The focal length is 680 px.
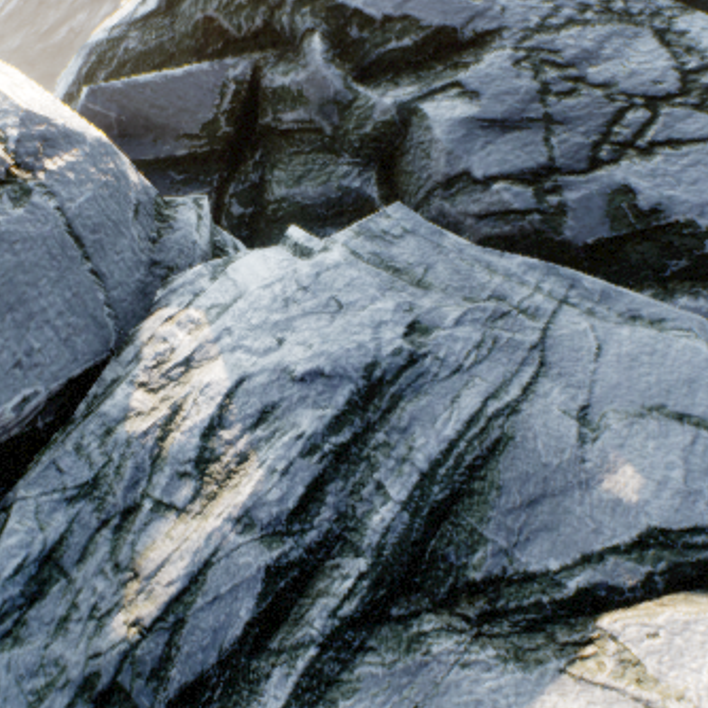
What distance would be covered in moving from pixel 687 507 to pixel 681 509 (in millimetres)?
41

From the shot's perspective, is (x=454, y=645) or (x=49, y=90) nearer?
(x=454, y=645)

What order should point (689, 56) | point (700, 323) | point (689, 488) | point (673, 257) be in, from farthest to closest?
1. point (689, 56)
2. point (673, 257)
3. point (700, 323)
4. point (689, 488)

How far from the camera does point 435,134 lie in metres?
8.54

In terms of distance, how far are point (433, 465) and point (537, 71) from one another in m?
6.32

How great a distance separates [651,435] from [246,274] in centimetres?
352

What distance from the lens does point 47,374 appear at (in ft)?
16.8

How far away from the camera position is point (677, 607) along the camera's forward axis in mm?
4257

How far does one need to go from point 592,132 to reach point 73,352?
650 cm

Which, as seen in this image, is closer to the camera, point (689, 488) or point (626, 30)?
point (689, 488)

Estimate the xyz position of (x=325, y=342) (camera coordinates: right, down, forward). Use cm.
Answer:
(-26, -10, 539)

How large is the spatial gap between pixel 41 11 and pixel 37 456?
83949 mm

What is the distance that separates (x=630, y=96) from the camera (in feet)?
29.1

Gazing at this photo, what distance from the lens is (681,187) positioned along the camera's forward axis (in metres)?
8.02

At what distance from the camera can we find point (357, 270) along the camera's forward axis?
20.5 feet

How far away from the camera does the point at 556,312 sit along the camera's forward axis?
5911 millimetres

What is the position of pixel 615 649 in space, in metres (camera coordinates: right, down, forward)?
(1.40, 1.63, 4.10)

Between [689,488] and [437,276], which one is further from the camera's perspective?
[437,276]

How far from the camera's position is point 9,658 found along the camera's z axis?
14.1 feet

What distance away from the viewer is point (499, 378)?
5425 mm

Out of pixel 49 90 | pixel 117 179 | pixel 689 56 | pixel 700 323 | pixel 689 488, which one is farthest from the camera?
pixel 49 90

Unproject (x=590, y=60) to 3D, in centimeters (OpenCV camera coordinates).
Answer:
(289, -373, 923)

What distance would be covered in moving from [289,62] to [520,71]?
320cm
